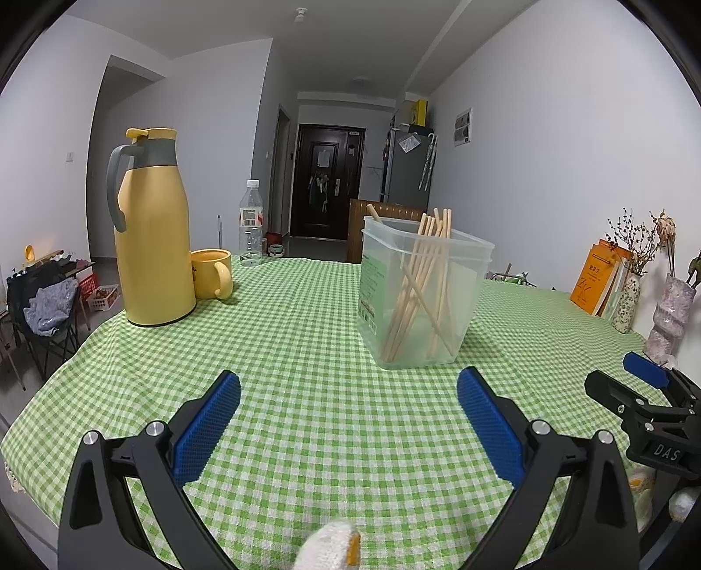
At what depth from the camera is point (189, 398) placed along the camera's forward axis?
0.788 feet

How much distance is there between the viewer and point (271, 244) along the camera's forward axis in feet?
10.246

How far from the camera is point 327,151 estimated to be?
4318 mm

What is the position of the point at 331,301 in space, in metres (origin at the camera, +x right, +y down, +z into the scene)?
(-0.032, 0.011, 0.525)

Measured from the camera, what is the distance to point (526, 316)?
561 mm

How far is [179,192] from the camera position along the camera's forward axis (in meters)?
0.340

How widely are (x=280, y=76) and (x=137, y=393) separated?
12.141 feet

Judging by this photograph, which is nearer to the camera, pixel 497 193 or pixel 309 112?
pixel 497 193

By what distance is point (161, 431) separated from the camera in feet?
0.200

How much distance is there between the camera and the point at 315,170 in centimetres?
444.8

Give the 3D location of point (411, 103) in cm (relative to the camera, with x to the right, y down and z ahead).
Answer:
(90.5, -273.1, 302.6)

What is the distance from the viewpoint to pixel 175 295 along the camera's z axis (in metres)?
0.370

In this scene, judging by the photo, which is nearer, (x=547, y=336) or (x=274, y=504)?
(x=274, y=504)

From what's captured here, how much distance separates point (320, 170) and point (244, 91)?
8.101 ft

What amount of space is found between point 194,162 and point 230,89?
0.896m

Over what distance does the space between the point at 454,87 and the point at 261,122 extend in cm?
211.9

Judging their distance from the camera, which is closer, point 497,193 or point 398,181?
point 497,193

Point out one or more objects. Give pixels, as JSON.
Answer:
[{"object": "clear container", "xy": [421, 297]}]
